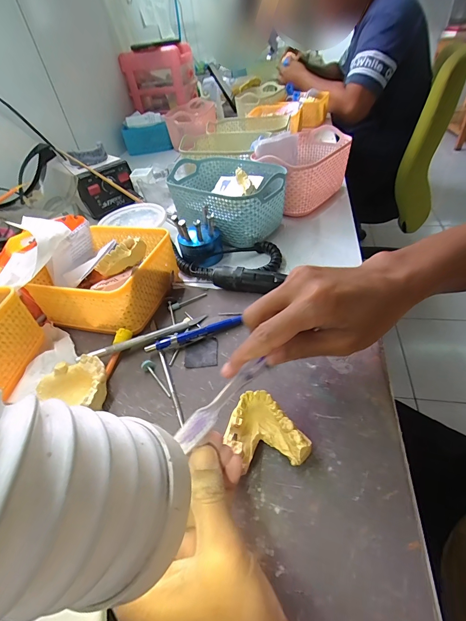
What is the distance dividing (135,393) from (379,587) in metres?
0.22

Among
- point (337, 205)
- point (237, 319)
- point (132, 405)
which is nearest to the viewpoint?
point (132, 405)

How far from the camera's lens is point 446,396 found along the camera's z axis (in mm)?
1134

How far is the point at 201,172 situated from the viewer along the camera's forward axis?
520 mm

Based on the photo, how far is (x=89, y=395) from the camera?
266 millimetres

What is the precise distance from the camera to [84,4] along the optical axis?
2.666 ft

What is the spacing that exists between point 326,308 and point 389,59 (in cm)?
112.2

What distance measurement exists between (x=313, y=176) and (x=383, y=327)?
0.986ft

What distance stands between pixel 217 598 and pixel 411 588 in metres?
0.12

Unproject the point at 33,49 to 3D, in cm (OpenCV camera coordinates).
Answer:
(-39.8, -52.1, 61.9)

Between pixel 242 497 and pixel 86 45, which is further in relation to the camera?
pixel 86 45

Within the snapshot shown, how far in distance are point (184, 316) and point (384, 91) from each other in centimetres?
112.5

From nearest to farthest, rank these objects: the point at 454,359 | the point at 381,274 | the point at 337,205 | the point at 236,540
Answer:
the point at 236,540
the point at 381,274
the point at 337,205
the point at 454,359

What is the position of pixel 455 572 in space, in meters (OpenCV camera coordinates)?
(0.248, 0.292, 0.346)

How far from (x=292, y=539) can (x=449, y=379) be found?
120.6 centimetres

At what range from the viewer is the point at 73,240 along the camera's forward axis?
1.233 ft

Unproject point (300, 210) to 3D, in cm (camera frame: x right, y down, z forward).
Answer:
(10.7, -15.8, 49.2)

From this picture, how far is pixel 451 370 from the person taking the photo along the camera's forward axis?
1.13 metres

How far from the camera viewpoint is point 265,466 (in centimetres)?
23.0

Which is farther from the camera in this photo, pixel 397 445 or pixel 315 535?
pixel 397 445

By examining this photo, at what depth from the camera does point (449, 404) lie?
3.717 feet

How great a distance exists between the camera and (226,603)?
128 millimetres

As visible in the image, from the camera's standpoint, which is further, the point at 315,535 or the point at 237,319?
the point at 237,319
